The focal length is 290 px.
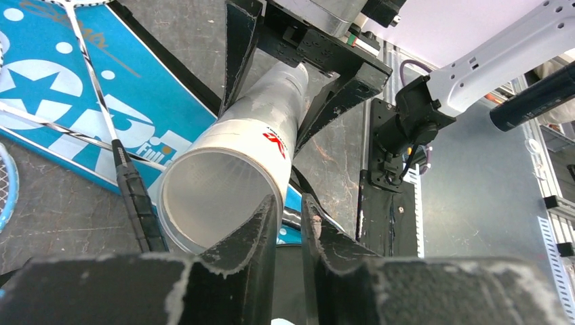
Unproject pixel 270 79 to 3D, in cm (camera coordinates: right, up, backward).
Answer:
(-2.1, 8.0, -27.8)

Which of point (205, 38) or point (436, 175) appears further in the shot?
point (436, 175)

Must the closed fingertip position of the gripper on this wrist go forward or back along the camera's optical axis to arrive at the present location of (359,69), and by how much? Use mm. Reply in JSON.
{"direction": "forward", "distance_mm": 36}

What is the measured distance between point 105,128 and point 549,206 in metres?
0.911

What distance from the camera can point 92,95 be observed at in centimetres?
37.0

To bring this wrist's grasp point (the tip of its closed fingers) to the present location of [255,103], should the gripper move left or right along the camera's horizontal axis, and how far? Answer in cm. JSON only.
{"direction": "left", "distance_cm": 2.4}

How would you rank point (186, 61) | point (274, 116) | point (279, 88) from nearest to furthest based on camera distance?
point (274, 116) → point (279, 88) → point (186, 61)

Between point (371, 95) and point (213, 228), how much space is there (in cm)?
13.3

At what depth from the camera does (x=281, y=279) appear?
0.352m

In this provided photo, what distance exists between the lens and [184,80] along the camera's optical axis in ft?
1.438

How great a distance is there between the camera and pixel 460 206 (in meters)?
0.573

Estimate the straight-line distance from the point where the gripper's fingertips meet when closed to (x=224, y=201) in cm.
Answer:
5.0

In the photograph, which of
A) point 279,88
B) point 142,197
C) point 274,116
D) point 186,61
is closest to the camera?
point 274,116

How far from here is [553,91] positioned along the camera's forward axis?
2.084ft

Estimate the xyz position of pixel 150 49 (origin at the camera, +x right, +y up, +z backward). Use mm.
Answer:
(-210, 169, -431)

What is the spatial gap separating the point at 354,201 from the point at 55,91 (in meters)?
0.438

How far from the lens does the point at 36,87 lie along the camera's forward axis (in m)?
0.348

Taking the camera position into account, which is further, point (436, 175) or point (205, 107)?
point (436, 175)

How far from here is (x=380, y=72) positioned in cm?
18.7

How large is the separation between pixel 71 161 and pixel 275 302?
0.285m

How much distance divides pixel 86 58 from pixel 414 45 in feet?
2.240

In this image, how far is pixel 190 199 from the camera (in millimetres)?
167

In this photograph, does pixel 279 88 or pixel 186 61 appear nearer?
pixel 279 88

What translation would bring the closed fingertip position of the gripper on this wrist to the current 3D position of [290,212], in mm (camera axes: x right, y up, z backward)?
(0, -50, -255)

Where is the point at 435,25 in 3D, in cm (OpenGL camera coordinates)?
(32.9, 31.7, -66.6)

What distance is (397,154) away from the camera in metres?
0.539

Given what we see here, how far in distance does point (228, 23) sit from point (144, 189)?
213 millimetres
